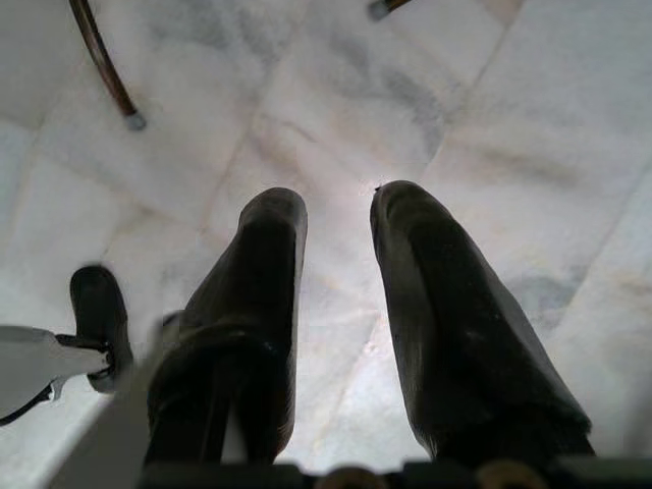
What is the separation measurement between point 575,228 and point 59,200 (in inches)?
33.01

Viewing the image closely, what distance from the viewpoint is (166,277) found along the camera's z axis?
638 mm

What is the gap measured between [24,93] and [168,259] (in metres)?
0.337

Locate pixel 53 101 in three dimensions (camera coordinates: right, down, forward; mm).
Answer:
(-419, -212, 628)

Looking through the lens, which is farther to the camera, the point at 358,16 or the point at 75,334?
the point at 358,16

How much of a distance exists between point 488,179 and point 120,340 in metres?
0.639

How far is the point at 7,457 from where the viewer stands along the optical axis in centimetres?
63.7

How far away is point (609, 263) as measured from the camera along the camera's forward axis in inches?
27.56

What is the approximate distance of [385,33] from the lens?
662 mm

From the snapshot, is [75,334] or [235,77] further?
[235,77]

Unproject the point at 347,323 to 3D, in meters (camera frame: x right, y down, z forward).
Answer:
(0.037, 0.138, 0.662)

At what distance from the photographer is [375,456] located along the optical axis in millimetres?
674

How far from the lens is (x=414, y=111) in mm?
668

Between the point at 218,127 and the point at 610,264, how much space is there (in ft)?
2.293

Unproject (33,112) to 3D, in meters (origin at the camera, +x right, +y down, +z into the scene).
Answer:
(-0.446, -0.192, 0.622)

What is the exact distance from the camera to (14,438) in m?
0.636

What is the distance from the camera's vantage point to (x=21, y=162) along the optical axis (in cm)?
61.9

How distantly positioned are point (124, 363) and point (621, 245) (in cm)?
84.3

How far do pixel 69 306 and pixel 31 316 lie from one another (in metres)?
0.060

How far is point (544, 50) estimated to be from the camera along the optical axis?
684 millimetres
